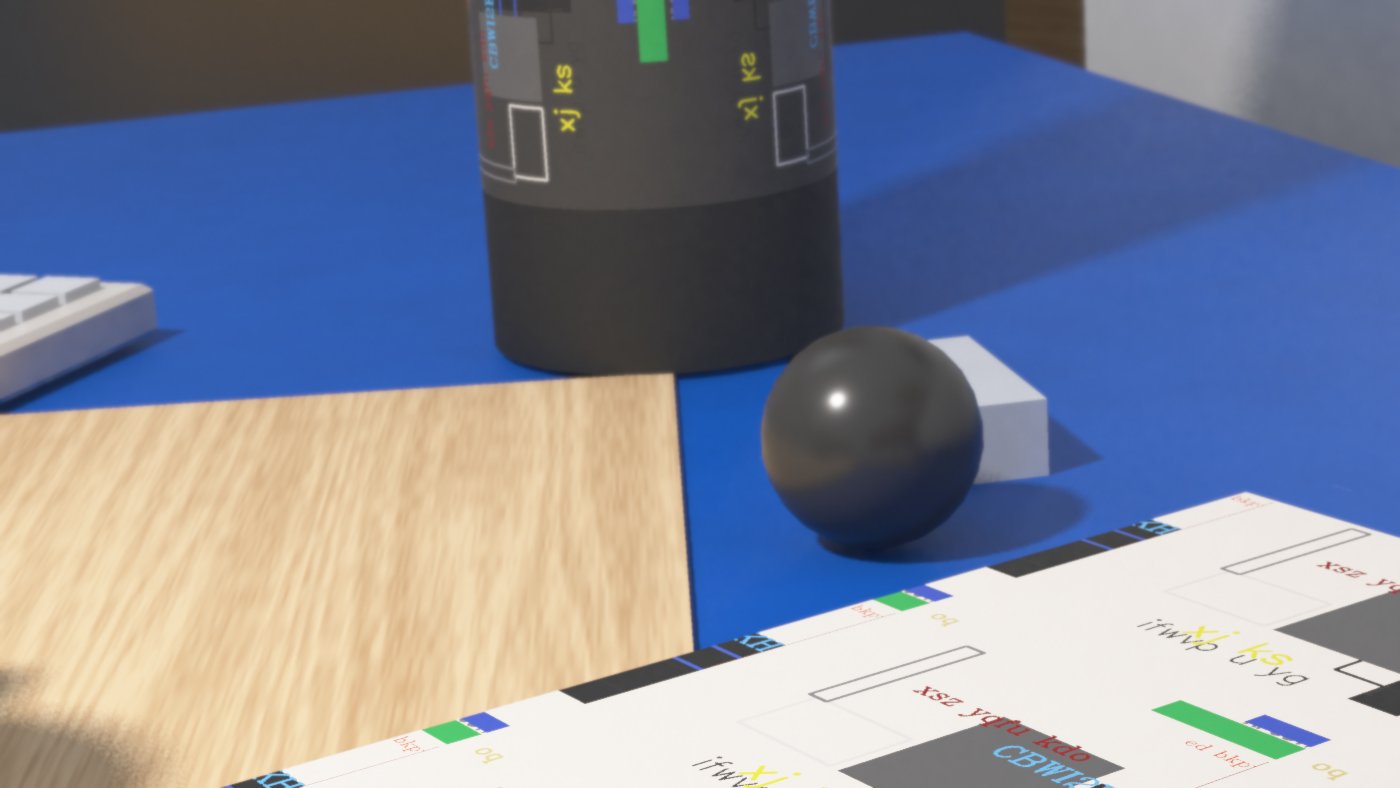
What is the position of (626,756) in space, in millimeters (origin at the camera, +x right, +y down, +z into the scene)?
(-10, 48, 394)

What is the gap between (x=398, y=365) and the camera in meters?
0.733

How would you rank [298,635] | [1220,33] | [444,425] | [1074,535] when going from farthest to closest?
[1220,33]
[444,425]
[1074,535]
[298,635]

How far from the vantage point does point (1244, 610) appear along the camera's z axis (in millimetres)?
435

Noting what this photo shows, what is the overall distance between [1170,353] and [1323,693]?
30.5 centimetres

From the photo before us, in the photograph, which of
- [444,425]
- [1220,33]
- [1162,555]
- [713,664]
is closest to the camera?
[713,664]

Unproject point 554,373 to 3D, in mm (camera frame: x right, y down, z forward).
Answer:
(-35, -5, 716)

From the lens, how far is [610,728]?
40.4 centimetres

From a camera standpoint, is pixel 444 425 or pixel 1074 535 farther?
pixel 444 425

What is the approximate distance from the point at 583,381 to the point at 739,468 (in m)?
0.081

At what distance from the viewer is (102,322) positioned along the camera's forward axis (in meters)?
0.747

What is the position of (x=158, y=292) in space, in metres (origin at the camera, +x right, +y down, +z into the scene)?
(-0.152, -0.028, 0.829)

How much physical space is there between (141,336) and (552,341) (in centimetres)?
12.2

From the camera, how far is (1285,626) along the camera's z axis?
1.403 feet

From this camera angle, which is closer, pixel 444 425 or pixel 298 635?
pixel 298 635

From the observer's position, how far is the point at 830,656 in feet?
1.399

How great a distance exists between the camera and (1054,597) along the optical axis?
1.461 feet

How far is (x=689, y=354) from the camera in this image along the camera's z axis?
701 millimetres

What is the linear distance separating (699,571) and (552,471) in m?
0.073

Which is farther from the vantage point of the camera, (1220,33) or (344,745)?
(1220,33)

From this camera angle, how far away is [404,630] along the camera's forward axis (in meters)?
0.536

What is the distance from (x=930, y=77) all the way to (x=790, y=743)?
737 millimetres

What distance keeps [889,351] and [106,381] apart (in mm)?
256
